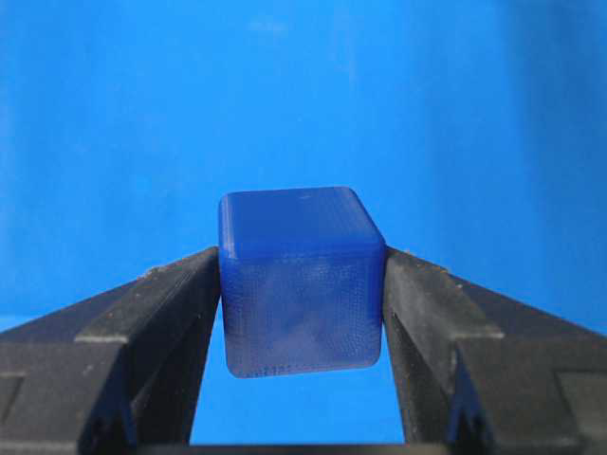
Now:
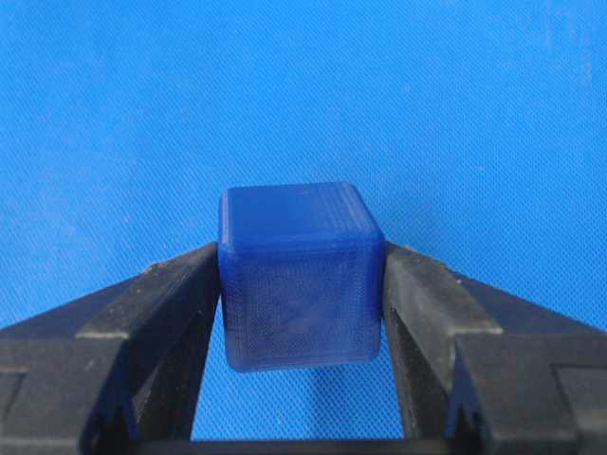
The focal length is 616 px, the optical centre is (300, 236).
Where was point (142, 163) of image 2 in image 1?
[118, 110]
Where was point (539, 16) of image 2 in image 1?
[327, 37]
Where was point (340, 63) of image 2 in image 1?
[223, 58]
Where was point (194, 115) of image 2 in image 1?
[145, 84]
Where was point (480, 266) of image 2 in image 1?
[299, 164]
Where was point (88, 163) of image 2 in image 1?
[86, 110]
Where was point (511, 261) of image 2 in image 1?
[314, 161]
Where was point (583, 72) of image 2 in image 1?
[349, 68]
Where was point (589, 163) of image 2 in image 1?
[351, 114]
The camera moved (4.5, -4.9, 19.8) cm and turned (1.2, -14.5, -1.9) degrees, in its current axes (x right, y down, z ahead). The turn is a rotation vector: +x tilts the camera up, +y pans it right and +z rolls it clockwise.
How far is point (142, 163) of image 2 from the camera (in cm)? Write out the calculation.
Same point in image 1: (118, 110)
Lens distortion: small
Without the rotation = (118, 110) rotated by (-1.2, 14.5, 1.9) degrees = (283, 125)
Shift in x = 283 - 142 = 141 px
Pixels from centre = 283 - 300 = -17 px
Depth = (focal length * move right - pixels from centre * move ahead) / shift = (616 * 4.5 - (-17) * 19.8) / 141 = (2772 - (-336.6)) / 141 = 3108.6 / 141 = 22.0 cm
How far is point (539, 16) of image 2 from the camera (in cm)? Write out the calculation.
Same point in image 1: (327, 37)
Lens distortion: small
Without the rotation = (327, 37) rotated by (-1.2, 14.5, 1.9) degrees = (494, 46)
Shift in x = 494 - 539 = -45 px
Pixels from centre = 494 - 300 = 194 px
Depth = (focal length * move right - pixels from centre * move ahead) / shift = (616 * 4.5 - 194 * 19.8) / (-45) = (2772 - 3841.2) / (-45) = -1069.2 / (-45) = 23.8 cm
